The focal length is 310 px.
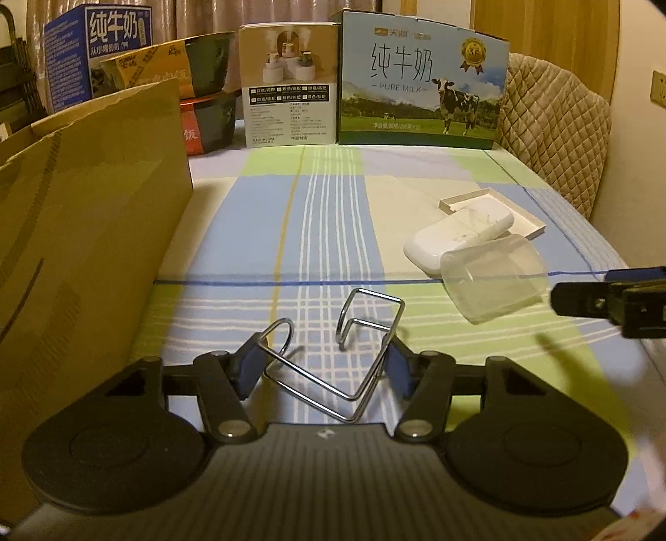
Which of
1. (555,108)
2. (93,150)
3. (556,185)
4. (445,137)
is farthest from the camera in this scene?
(556,185)

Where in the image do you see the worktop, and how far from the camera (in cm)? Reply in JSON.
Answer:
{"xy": [333, 215], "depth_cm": 27.9}

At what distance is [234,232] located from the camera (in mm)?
258

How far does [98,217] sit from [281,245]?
143 millimetres

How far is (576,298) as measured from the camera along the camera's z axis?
0.393 feet

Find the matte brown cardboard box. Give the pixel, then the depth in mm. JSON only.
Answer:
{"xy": [91, 232], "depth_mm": 125}

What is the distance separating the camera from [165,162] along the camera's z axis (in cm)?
22.9

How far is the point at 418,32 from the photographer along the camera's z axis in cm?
32.4

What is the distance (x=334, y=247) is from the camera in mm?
244

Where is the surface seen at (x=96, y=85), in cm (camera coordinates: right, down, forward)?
(-33.5, -26.1, 30.3)

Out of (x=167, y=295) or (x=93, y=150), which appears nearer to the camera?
(x=93, y=150)

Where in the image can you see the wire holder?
(333, 357)

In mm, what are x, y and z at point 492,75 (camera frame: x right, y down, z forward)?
(260, -294, 368)

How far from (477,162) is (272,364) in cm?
40.8

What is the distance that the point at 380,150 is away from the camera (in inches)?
16.19

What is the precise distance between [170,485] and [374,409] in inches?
4.74

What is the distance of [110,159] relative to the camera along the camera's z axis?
0.457 feet

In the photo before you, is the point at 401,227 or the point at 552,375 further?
the point at 401,227

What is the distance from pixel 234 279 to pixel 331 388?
107 mm

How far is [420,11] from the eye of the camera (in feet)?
2.085
